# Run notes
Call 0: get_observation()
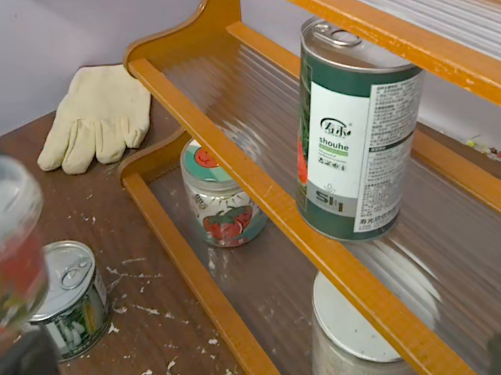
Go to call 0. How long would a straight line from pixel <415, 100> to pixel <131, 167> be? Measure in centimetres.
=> 39.7
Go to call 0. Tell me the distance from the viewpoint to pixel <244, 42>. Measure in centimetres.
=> 49.7
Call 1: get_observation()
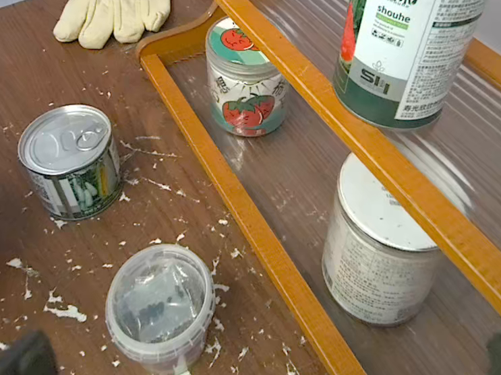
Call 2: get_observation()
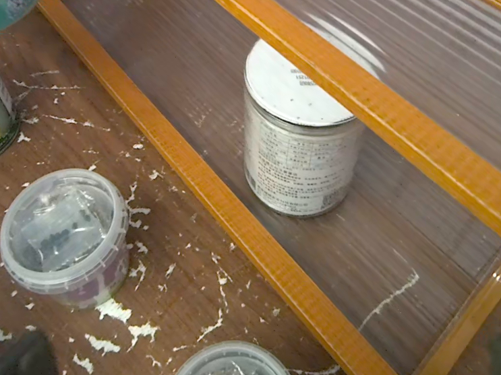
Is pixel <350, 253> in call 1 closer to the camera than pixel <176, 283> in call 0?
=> yes
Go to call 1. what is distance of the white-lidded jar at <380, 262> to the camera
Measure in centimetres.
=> 29.7
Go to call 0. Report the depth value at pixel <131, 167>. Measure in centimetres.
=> 56.3
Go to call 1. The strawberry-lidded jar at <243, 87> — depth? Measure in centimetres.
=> 41.2
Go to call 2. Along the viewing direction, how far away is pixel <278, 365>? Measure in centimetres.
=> 24.2
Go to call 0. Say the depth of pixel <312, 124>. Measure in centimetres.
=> 25.9
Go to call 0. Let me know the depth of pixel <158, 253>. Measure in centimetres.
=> 51.3
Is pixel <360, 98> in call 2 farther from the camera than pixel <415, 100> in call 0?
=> no
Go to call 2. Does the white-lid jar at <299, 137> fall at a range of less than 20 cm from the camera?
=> no
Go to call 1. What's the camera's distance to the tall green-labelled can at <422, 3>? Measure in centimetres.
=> 20.9
